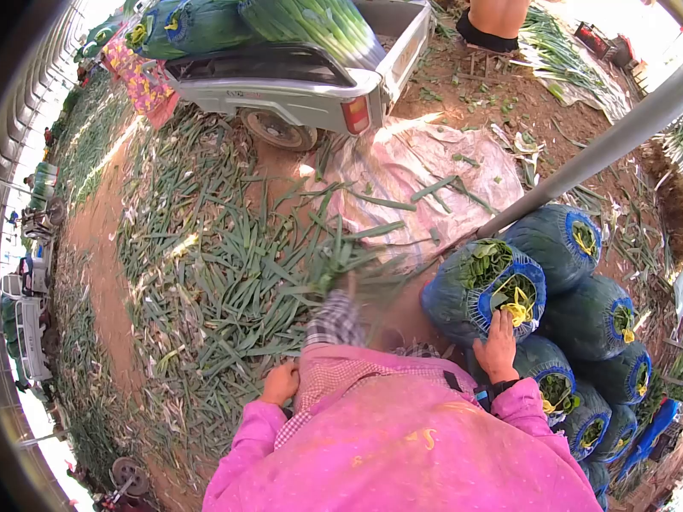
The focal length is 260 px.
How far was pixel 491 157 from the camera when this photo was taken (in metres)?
1.187

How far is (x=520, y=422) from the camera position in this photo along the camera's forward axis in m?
0.291

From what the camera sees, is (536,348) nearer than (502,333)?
No

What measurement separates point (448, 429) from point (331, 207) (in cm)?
117.9

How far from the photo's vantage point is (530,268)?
0.519m

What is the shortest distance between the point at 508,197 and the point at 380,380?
1246mm

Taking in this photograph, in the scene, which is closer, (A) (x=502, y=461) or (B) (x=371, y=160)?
(A) (x=502, y=461)

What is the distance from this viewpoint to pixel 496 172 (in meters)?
1.179

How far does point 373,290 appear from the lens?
48.19 inches

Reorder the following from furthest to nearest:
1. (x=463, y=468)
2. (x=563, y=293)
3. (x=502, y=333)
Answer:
(x=563, y=293)
(x=502, y=333)
(x=463, y=468)

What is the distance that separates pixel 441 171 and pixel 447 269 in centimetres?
81.4

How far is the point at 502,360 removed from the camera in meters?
0.410

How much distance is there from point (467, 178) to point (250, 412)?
1.346 meters

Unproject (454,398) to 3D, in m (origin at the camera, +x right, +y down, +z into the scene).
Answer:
(0.155, 0.202, 0.306)

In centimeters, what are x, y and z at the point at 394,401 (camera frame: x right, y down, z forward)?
(6.7, 19.9, 31.3)

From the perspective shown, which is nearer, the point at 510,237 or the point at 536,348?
the point at 536,348

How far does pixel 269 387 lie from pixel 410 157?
1.208 meters

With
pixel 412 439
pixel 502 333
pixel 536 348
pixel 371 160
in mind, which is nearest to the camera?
pixel 412 439

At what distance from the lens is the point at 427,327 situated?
1183 mm

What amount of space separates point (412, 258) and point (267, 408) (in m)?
0.944

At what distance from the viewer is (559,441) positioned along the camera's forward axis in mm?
205

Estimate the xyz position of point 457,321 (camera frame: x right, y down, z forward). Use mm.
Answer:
(274, 158, 570)

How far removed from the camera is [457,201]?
121.0cm
